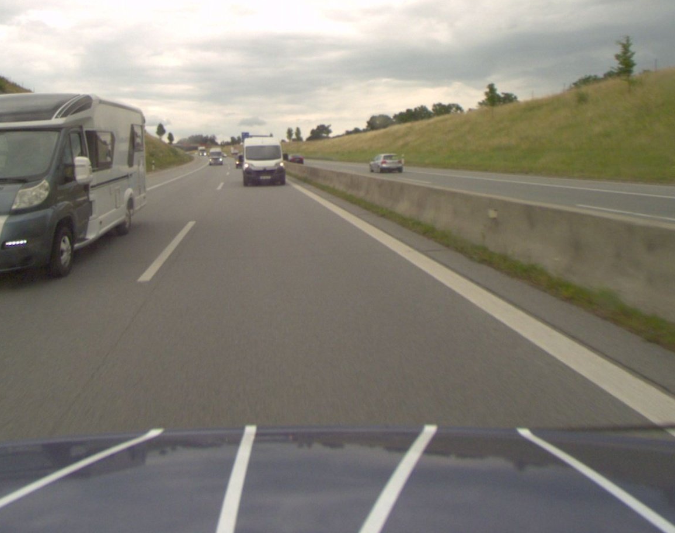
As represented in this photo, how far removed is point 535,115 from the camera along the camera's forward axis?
51.1 meters

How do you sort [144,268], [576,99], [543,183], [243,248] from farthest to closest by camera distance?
1. [576,99]
2. [543,183]
3. [243,248]
4. [144,268]

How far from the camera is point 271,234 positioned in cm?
1080

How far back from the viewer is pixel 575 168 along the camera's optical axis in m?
32.3

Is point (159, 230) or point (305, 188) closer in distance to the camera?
point (159, 230)

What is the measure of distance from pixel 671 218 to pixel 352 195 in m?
8.21

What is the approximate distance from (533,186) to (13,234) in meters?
23.3

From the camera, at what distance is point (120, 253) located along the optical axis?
9056mm

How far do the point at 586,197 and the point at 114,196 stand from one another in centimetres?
1623

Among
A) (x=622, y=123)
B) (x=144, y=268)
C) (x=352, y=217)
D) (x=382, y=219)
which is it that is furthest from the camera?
(x=622, y=123)

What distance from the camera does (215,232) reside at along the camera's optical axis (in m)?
11.1

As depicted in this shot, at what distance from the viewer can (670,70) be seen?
140ft

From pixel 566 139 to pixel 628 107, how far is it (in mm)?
4778

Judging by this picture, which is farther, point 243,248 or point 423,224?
point 423,224

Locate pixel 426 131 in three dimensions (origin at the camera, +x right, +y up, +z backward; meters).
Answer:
(12.01, 19.32, -75.81)

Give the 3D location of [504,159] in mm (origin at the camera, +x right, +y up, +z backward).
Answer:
(12119, 8281, -41632)

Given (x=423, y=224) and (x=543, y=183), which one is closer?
(x=423, y=224)

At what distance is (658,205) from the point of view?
17015 millimetres

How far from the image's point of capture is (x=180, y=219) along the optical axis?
44.6ft

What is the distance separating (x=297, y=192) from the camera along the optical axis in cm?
2198

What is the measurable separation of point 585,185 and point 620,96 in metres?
22.8

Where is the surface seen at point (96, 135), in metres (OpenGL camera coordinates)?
(-3.96, 2.09, -7.94)

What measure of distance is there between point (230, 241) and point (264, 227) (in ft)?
6.30
